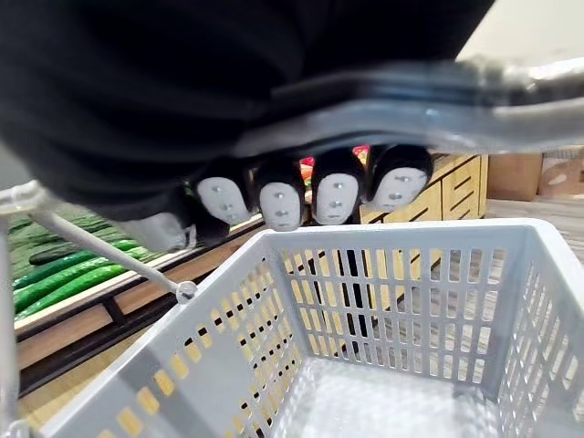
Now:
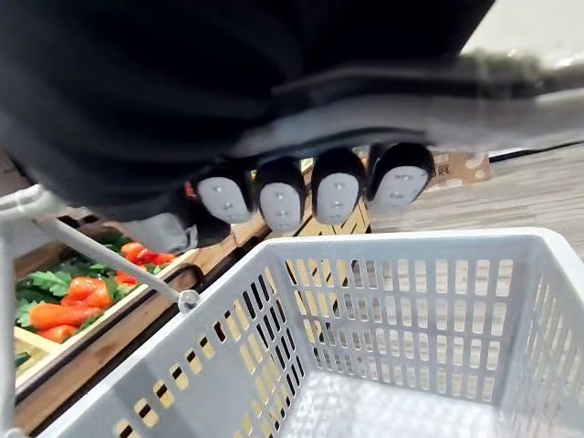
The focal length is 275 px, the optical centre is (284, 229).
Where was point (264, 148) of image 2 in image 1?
on the gripper
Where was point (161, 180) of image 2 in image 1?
on the gripper
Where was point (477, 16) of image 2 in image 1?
on the gripper
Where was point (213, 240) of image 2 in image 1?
on the gripper
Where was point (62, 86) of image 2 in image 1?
on the gripper
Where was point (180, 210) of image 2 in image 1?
on the gripper
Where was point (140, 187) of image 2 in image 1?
on the gripper
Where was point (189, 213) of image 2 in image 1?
on the gripper
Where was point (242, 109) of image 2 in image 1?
on the gripper
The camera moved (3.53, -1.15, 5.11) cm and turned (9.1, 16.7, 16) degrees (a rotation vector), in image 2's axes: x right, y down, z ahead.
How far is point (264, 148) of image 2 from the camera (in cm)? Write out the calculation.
Same point in image 1: it moves with the camera, so can't triangulate
Estimated depth ≈ 7.1 cm
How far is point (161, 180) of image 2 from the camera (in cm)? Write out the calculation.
Same point in image 1: it moves with the camera, so can't triangulate
Estimated depth ≈ 6.7 cm
